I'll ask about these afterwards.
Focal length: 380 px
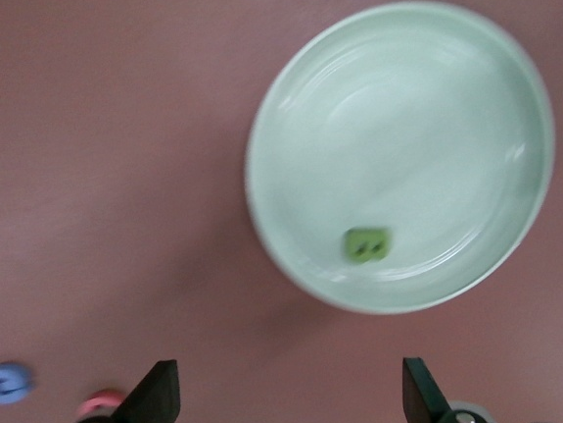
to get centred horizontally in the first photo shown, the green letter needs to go left.
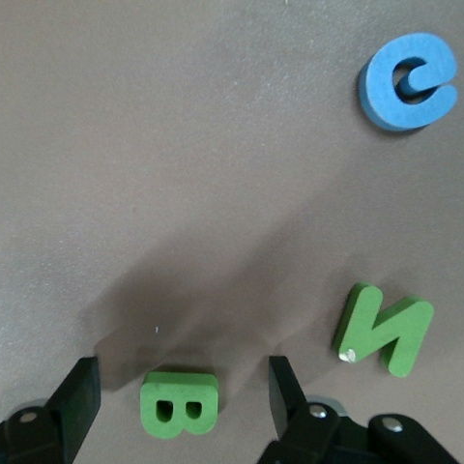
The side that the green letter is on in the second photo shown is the right.
